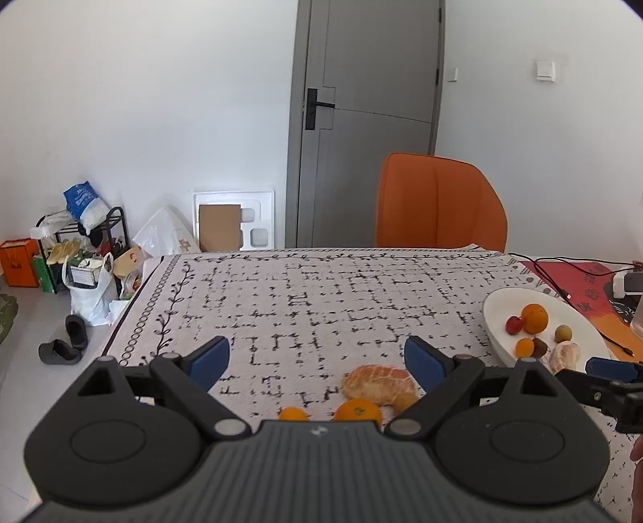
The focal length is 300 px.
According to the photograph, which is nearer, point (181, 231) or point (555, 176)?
point (555, 176)

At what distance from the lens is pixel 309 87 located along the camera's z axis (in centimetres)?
136.8

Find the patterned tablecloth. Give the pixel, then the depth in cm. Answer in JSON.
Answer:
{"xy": [304, 297], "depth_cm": 38.2}

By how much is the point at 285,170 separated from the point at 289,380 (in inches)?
57.81

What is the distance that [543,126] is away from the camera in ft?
2.625

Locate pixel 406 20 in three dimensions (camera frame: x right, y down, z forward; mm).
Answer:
(502, -1431, 1227)

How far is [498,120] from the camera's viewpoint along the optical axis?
105.0 centimetres

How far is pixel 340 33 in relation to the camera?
4.066ft

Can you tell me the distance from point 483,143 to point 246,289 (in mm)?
1343

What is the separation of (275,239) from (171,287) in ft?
4.469

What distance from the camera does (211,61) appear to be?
122.0 centimetres

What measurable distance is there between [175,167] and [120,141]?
0.399 meters

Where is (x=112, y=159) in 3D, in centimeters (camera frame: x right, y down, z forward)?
(-119.0, -63.3, 133.9)

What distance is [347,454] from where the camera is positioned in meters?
0.051

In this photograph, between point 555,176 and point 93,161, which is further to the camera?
point 93,161

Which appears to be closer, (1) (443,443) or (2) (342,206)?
(1) (443,443)

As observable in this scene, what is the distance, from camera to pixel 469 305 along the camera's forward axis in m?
0.382

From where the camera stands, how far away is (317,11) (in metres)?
1.156
